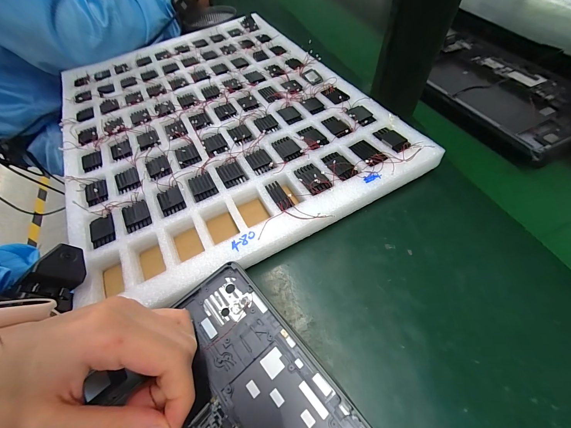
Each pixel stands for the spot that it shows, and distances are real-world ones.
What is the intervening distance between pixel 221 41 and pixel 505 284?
548 millimetres

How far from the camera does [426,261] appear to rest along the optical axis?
9.29 inches

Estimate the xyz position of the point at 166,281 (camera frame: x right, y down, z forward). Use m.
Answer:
(-0.099, 0.056, 0.210)

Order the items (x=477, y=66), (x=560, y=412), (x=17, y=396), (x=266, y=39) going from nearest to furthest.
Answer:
(x=17, y=396) → (x=560, y=412) → (x=477, y=66) → (x=266, y=39)

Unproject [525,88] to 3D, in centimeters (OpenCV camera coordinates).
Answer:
(33.1, -17.3, 34.9)

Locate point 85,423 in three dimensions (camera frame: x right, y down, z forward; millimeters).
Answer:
(-86, 90, 109)

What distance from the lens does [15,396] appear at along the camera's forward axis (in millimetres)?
104

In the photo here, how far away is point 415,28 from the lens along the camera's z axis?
0.26 metres

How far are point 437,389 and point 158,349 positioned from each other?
18.9 centimetres

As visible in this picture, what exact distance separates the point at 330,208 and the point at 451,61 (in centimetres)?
36.4

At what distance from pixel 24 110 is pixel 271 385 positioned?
0.75m

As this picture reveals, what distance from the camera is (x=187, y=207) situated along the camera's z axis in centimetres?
25.4

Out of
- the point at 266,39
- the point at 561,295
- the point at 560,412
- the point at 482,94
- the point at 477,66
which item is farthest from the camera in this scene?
the point at 266,39

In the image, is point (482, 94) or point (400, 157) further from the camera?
point (482, 94)

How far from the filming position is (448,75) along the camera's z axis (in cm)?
37.7

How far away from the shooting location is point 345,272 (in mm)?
232

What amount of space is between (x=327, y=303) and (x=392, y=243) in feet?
0.29

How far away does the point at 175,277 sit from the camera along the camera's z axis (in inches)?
8.30

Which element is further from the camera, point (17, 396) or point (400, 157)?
point (400, 157)

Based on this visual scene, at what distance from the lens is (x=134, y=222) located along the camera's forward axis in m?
0.25

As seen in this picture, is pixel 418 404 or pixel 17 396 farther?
pixel 418 404

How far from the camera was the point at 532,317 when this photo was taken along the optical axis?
0.20 m

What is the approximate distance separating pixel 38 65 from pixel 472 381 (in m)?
0.74
